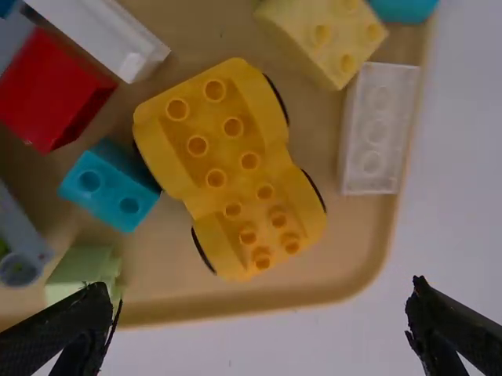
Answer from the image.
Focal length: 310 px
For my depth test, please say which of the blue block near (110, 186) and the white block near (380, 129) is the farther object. The white block is the farther one.
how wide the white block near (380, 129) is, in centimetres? Looks like 3.6 cm.
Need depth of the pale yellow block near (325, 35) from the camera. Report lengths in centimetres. Around 12.4 cm.
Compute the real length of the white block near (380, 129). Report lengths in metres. I'd guess 0.065 m.
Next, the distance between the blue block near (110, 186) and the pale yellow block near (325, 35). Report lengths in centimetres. It comes to 10.4 cm.
